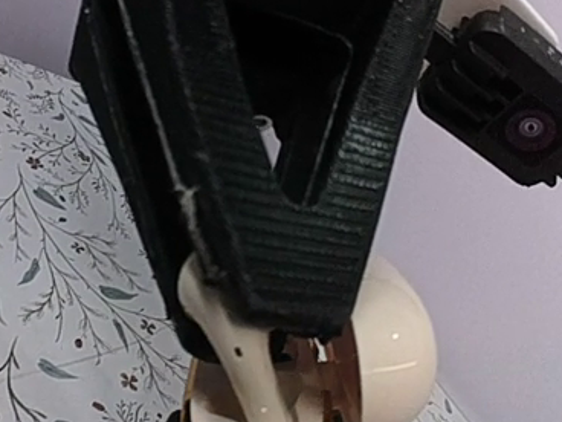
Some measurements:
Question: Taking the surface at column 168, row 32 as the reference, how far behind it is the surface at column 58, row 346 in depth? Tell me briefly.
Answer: Roughly 9.5in.

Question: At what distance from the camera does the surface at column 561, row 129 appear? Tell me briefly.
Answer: 5.3in or so.

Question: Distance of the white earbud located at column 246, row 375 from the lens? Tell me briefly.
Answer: The white earbud located at column 246, row 375 sits about 2.6in away.

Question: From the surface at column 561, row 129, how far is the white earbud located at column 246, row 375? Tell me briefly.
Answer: I get 4.6in.

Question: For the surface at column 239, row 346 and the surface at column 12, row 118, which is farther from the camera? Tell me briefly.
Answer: The more distant is the surface at column 12, row 118.

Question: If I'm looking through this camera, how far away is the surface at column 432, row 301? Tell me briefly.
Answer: About 26.9in from the camera.

